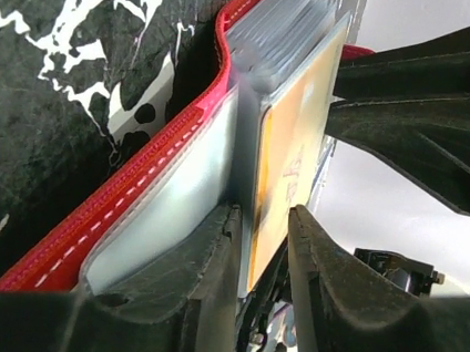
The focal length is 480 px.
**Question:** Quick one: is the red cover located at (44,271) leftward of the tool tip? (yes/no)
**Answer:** Yes

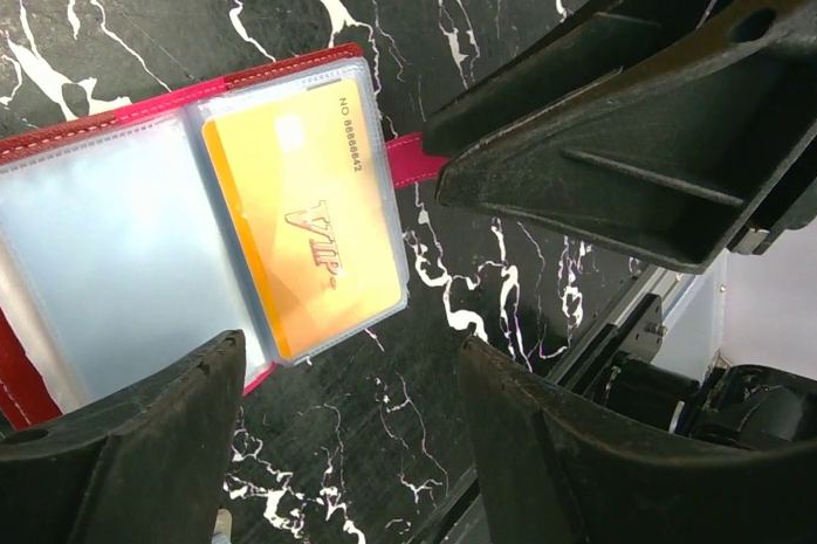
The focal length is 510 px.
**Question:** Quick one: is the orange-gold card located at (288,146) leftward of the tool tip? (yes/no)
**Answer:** Yes

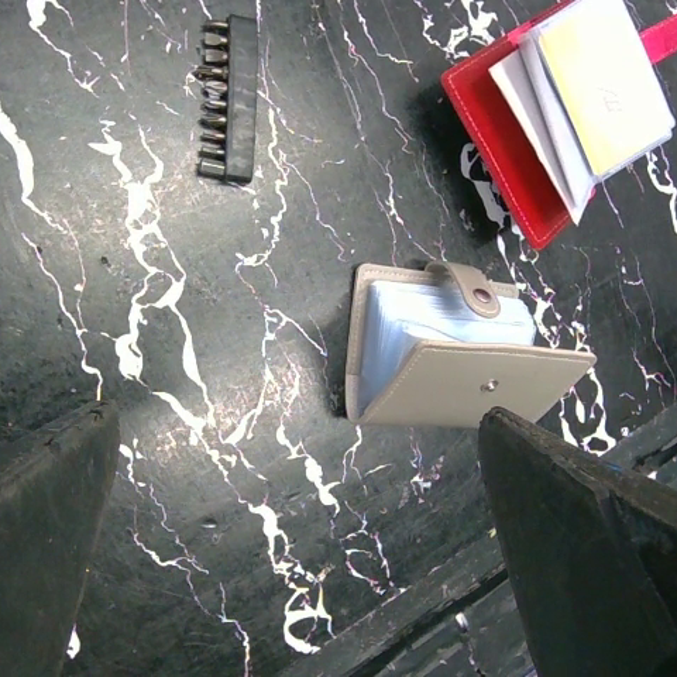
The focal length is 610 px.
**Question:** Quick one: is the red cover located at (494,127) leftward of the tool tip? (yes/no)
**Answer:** No

